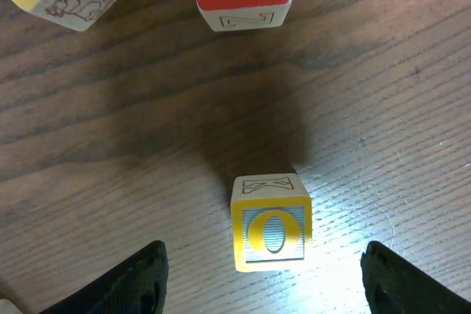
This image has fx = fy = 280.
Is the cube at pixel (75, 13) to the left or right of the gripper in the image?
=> left
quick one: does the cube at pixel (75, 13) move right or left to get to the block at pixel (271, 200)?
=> right
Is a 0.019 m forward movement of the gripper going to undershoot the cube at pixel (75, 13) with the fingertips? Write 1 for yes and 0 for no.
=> 1
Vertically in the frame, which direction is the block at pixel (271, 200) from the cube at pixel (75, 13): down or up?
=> down
